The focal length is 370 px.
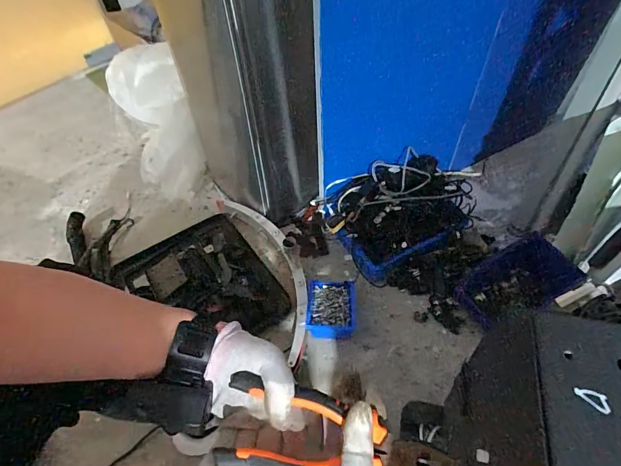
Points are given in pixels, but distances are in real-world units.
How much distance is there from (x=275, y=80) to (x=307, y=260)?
458 millimetres

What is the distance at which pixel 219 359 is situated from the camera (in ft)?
1.08

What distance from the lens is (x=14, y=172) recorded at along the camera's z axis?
1.23m

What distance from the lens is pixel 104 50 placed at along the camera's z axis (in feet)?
5.04

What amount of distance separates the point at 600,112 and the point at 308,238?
653 mm

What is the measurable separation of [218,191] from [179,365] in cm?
88.2

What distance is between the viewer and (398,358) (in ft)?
2.62

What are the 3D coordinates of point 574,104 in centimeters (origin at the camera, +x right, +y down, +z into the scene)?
(50.8, -24.6, 71.6)

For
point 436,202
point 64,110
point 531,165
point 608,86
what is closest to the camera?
point 608,86

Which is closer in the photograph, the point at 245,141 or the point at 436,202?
the point at 436,202

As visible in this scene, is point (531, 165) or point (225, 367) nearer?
point (225, 367)

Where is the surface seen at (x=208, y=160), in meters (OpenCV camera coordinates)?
(-0.318, -0.226, 1.168)

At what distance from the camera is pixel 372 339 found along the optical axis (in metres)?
0.83

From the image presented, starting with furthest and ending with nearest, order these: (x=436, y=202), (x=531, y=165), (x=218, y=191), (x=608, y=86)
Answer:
(x=218, y=191), (x=531, y=165), (x=436, y=202), (x=608, y=86)

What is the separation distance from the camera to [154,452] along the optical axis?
718 mm

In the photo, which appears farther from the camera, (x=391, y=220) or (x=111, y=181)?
(x=111, y=181)

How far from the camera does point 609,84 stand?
2.084 feet

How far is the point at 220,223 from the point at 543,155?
89.2cm

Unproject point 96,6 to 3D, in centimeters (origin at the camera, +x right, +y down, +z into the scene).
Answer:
(-83.2, -88.2, 145.3)

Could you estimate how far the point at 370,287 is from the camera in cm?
89.6

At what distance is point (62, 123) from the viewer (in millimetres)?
1404

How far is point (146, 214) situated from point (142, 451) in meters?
0.63

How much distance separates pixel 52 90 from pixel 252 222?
110.3cm
